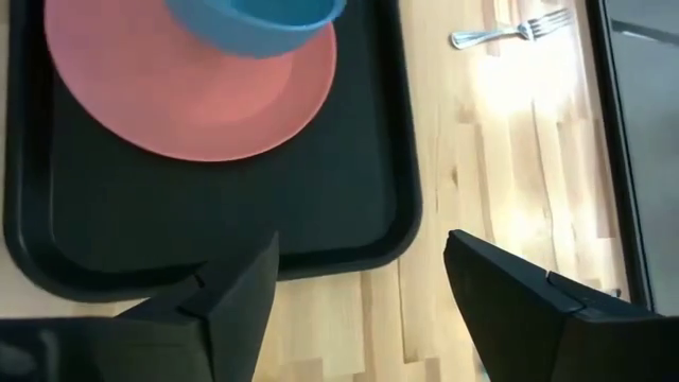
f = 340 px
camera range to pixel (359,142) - 373 mm
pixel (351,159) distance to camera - 368 mm
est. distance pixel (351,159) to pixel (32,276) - 281 mm
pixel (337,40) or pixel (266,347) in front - pixel (266,347)
